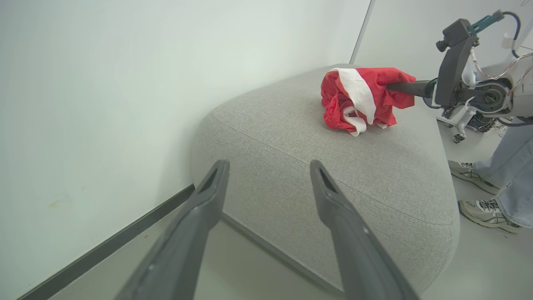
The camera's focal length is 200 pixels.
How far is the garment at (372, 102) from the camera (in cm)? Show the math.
Physical span ≈ 18.0 cm
Opposite edges: (321, 102), (413, 102)
Span in the image = 413 - 321 = 92 px
Distance from the camera = focal length · physical span / span in the image = 200 · 18.0 / 92 = 39.1 cm
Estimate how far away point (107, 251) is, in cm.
46.2
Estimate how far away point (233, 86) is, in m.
0.582
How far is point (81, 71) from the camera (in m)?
0.281
